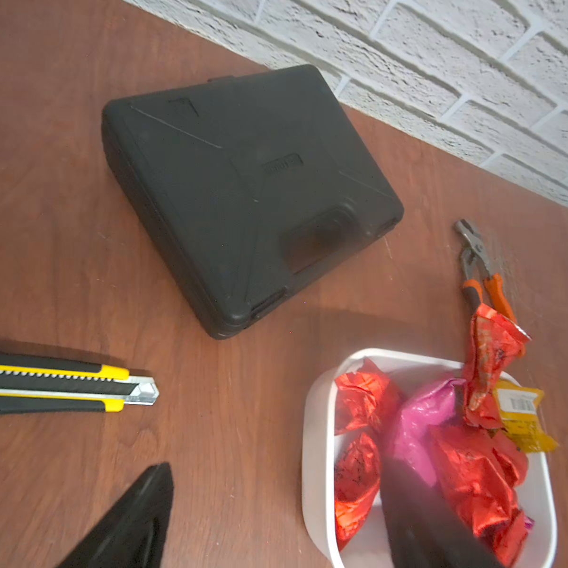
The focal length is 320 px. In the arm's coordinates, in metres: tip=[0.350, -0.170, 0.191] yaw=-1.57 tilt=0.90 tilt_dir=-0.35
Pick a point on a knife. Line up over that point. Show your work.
Knife: at (3, 377)
Going straight down, the gripper lands at: (189, 438)
Offset right in the picture ≈ -0.125 m
Offset up in the picture ≈ 0.038 m
Picture right, in the arm's axes = (cos(yaw), sin(yaw)) = (cos(-1.57), sin(-1.57)) = (0.001, -1.000)
Picture up, in the arm's axes = (-sin(yaw), cos(yaw)) = (1.000, 0.001)
Move = offset right · picture right + offset up · picture up = -0.125 · (0.001, -1.000) + 0.038 · (1.000, 0.001) = (0.038, 0.125) m
Target = tip + move = (0.350, -0.170) + (0.038, 0.125) = (0.388, -0.045) m
Distance to move = √(0.038² + 0.125²) = 0.131 m
Lined up before the move (within 0.02 m)? 0.131 ≥ 0.02, so no
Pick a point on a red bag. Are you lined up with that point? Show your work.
Red bag: at (491, 354)
Going straight down, the gripper lands at: (189, 438)
Offset right in the picture ≈ 0.240 m
Offset up in the picture ≈ 0.063 m
Picture right, in the arm's axes = (cos(yaw), sin(yaw)) = (cos(-1.57), sin(-1.57)) = (0.001, -1.000)
Picture up, in the arm's axes = (-sin(yaw), cos(yaw)) = (1.000, 0.001)
Move = offset right · picture right + offset up · picture up = 0.240 · (0.001, -1.000) + 0.063 · (1.000, 0.001) = (0.063, -0.240) m
Target = tip + move = (0.350, -0.170) + (0.063, -0.240) = (0.413, -0.410) m
Distance to move = √(0.063² + (-0.240)²) = 0.248 m
Lined up (within 0.02 m)? 0.248 ≥ 0.02, so no
